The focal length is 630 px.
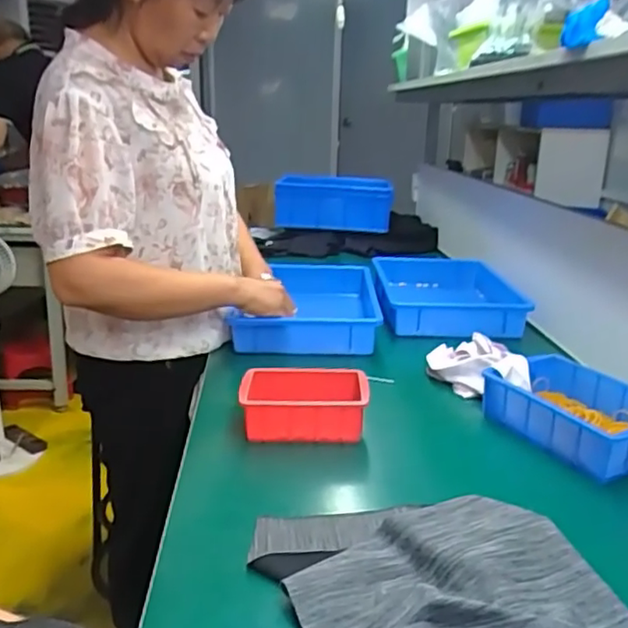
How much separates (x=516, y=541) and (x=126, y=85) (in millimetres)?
766

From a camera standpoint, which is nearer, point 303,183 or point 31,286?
point 303,183

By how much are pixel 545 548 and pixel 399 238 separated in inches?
52.89

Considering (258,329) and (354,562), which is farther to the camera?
(258,329)

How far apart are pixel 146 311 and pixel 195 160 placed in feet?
0.792

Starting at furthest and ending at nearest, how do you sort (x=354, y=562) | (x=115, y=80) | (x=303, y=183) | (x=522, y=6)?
(x=303, y=183)
(x=522, y=6)
(x=115, y=80)
(x=354, y=562)

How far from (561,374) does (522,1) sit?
0.756m

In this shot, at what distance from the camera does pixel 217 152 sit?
1042mm

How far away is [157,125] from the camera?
900mm

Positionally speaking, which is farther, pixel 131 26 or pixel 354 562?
pixel 131 26

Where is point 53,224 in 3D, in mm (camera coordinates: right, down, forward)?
(-333, -114, 802)

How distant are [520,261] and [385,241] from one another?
360 millimetres

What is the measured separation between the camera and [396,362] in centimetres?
107.3

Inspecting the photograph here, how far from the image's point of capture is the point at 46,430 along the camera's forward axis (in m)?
2.335

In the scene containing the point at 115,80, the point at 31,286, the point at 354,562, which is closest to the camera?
the point at 354,562

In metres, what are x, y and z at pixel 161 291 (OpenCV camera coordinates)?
(-0.210, -0.032, 0.867)

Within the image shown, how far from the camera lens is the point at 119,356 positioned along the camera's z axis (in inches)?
37.24

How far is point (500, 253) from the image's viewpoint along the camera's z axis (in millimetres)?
1622

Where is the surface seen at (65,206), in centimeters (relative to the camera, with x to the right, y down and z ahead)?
(-31.6, -13.6, 79.9)

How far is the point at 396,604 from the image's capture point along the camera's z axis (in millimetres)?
470

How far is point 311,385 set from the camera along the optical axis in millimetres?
768

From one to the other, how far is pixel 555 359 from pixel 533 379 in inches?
1.55

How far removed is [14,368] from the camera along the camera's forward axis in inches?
93.99
